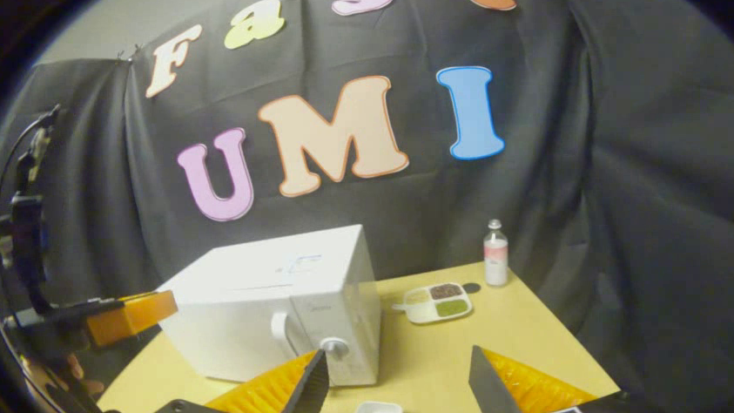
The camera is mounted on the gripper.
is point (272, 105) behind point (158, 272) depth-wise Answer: no
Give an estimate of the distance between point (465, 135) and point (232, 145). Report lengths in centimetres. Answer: 67.2cm
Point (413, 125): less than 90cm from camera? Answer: yes
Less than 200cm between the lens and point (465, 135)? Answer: yes
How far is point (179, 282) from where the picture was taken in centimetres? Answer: 47.0cm
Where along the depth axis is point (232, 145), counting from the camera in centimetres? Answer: 75.9cm
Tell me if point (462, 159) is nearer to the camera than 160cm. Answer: yes
